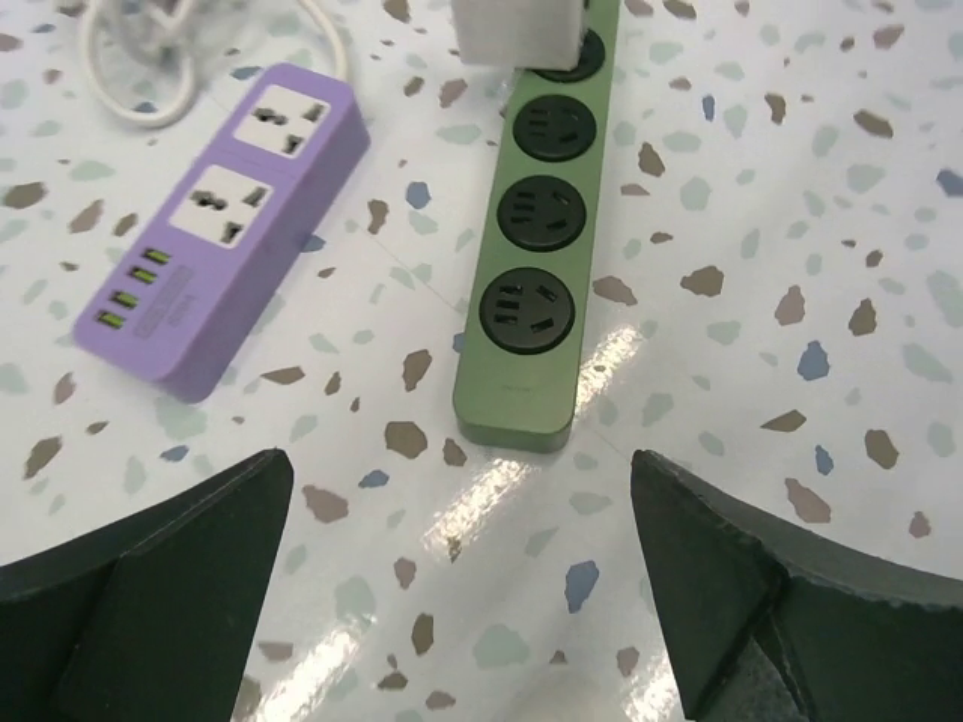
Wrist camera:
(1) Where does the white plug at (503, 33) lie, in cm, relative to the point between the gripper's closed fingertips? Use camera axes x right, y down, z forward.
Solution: 1.3, -16.8, 10.4
